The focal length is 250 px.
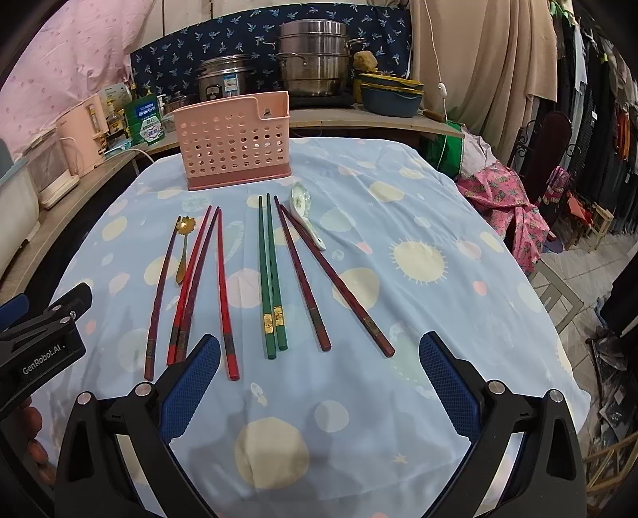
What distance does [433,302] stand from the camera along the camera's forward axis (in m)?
0.219

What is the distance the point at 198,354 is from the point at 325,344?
0.376 ft

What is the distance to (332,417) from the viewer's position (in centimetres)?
15.0

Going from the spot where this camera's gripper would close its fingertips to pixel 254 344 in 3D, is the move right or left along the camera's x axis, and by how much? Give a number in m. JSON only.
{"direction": "left", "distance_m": 0.055}

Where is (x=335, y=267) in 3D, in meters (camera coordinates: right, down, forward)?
(0.015, 0.000, 0.248)

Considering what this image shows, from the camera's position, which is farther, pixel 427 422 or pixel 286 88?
pixel 286 88

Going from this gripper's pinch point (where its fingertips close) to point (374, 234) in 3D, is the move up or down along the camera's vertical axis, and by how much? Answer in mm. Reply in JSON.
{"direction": "up", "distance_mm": 75}

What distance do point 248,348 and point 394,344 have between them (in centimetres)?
11.9

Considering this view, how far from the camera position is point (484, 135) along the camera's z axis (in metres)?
0.965

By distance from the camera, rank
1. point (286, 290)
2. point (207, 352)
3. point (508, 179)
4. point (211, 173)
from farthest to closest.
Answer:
point (508, 179), point (211, 173), point (286, 290), point (207, 352)

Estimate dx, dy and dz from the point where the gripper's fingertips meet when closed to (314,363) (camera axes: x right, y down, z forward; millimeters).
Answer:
(-6, 37, 51)

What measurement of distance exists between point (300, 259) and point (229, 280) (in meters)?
0.077

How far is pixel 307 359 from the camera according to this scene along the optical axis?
7.20 inches

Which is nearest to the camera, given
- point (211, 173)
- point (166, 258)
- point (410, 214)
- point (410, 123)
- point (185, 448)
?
point (185, 448)

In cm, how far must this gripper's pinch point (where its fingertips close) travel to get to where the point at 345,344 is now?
7.0

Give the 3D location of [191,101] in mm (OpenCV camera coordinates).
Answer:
(-600, -772, 836)

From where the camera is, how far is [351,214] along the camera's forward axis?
1.026ft

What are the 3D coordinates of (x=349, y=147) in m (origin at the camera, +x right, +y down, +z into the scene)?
(0.065, -0.269, 0.506)

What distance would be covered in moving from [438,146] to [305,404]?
976 millimetres

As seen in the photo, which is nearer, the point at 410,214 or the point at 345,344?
the point at 345,344

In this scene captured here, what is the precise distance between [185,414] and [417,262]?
0.819ft

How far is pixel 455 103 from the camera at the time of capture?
91.9cm

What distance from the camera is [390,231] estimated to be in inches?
11.40

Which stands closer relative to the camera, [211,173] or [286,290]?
[286,290]

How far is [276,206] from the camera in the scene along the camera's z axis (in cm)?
32.2

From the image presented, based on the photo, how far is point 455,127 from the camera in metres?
0.786

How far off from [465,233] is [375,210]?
5.15 inches
